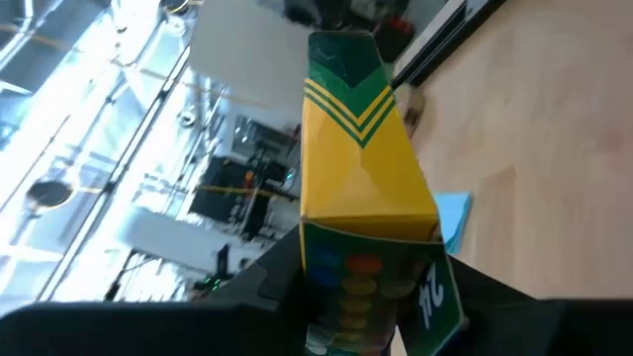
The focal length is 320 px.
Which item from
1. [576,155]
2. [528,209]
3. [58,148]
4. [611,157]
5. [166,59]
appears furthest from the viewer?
[166,59]

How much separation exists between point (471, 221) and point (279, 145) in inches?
135.98

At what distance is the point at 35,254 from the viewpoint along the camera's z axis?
3083mm

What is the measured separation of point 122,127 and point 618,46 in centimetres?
421.0

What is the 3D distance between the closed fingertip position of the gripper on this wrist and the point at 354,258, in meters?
0.040

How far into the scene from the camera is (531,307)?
0.041 m

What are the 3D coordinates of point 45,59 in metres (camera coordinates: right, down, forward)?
(-2.480, -1.098, 2.874)

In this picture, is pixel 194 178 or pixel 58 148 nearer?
pixel 58 148

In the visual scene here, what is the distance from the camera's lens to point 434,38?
631mm

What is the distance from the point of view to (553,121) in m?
0.309

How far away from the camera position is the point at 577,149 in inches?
10.76

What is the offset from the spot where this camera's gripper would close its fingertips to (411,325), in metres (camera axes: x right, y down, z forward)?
(0.013, 0.017, -0.030)

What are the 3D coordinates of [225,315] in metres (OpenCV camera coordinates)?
(-0.010, 0.015, 0.036)

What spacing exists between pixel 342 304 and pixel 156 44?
4.280 m

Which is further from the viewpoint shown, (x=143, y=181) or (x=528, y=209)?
(x=143, y=181)

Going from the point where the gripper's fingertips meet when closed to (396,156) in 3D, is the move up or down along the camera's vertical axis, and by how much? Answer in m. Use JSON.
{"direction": "up", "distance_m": 0.025}

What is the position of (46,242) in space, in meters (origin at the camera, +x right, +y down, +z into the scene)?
(-2.695, 0.613, 3.143)

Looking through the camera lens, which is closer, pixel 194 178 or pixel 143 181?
pixel 143 181

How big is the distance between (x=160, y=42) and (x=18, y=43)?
49.91 inches

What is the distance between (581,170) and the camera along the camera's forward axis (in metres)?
0.263

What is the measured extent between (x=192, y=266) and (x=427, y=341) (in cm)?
363.7

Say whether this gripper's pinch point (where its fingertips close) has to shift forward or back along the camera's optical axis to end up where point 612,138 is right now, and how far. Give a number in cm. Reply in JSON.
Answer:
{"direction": "forward", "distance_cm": 13.8}

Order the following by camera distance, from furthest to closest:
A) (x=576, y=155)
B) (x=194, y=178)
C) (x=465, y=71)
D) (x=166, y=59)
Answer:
(x=194, y=178)
(x=166, y=59)
(x=465, y=71)
(x=576, y=155)

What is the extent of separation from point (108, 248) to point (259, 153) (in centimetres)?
188.4

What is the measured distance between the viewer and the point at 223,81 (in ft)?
1.884

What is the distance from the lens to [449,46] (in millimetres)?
576

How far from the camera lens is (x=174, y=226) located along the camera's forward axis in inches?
132.41
